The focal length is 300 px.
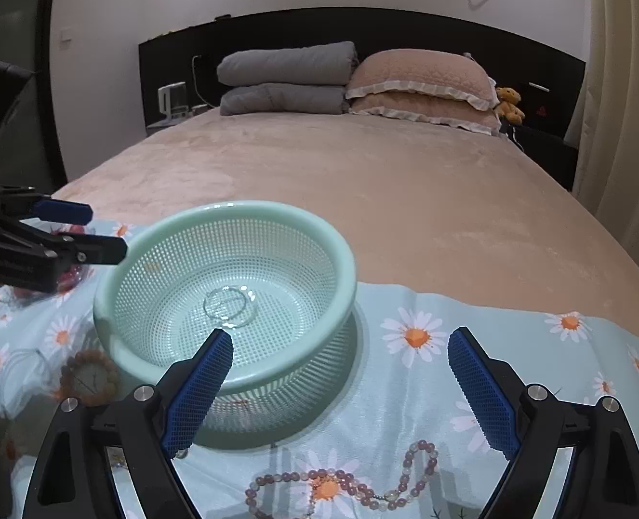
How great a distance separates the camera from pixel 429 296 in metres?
0.282

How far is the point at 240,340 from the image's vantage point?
25.0 cm

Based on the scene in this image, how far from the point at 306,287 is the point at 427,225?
0.215m

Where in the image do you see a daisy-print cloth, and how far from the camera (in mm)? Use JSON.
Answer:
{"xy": [553, 365], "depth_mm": 196}

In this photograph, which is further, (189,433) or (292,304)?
(292,304)

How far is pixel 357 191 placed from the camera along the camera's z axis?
0.492 meters

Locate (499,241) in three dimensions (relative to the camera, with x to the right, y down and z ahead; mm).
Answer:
(257, -24, 371)

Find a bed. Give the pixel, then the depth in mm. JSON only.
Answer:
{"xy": [385, 182], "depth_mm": 528}

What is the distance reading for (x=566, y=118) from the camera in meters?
1.126

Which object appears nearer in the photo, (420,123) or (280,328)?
(280,328)

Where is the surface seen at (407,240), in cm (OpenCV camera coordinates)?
(11.4, -2.5, 37.4)

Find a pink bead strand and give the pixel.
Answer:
(362,488)

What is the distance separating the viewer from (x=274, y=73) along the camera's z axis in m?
1.120

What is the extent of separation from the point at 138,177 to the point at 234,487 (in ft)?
2.274

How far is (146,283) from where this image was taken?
250 millimetres

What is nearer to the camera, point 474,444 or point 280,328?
point 474,444

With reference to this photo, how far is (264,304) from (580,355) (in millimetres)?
322

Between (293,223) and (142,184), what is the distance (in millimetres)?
482

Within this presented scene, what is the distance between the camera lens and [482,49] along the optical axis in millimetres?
1119

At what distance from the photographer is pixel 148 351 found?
216mm
